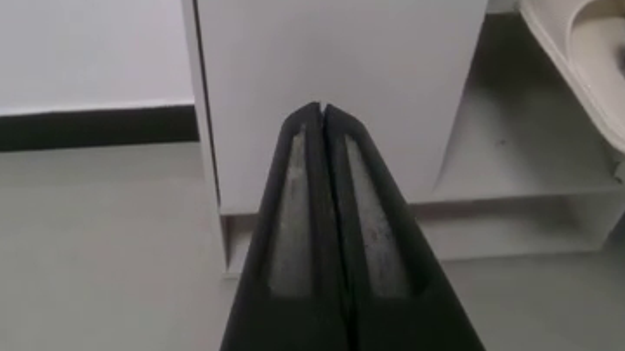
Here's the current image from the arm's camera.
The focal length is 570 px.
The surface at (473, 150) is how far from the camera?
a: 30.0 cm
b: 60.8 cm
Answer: b
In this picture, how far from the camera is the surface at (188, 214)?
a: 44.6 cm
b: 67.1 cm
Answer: b
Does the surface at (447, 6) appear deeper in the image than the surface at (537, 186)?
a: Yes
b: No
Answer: b
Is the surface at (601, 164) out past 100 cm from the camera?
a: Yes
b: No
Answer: b
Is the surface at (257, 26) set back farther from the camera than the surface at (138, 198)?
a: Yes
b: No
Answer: b
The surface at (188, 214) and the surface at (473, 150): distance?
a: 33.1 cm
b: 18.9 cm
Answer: a
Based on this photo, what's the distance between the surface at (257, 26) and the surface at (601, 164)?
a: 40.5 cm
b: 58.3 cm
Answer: a
